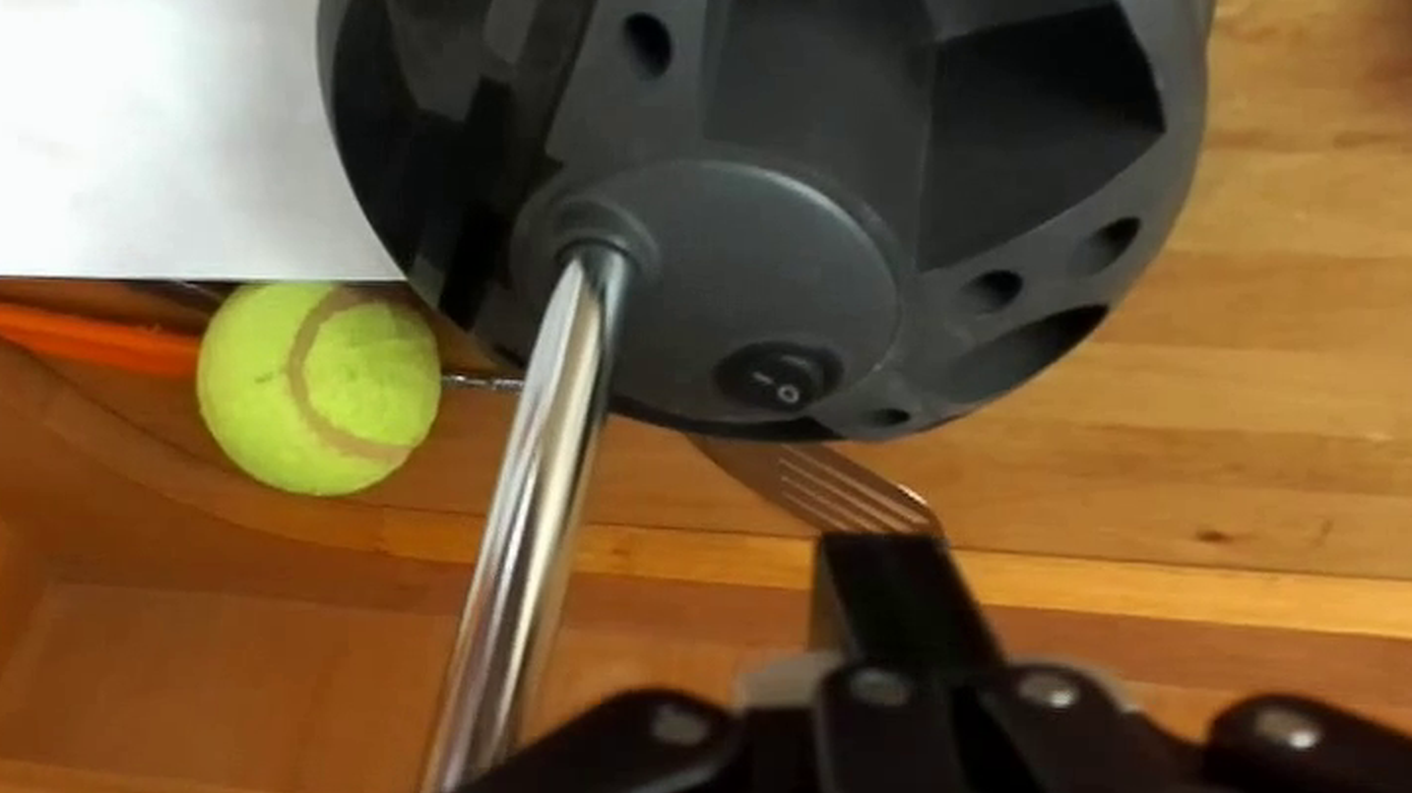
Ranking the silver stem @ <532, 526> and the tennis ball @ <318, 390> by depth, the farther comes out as the tennis ball.
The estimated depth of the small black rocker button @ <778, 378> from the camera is 256 mm.
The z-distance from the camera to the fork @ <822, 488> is 406 mm.
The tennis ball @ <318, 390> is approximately 63 mm in width.
